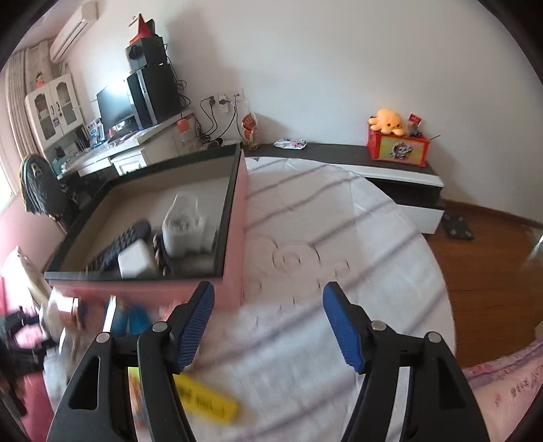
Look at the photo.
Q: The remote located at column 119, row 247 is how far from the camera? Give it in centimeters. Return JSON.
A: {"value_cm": 22.5}
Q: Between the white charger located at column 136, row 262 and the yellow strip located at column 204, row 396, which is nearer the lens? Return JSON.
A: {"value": "yellow strip"}
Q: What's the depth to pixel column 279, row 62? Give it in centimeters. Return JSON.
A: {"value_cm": 87.5}
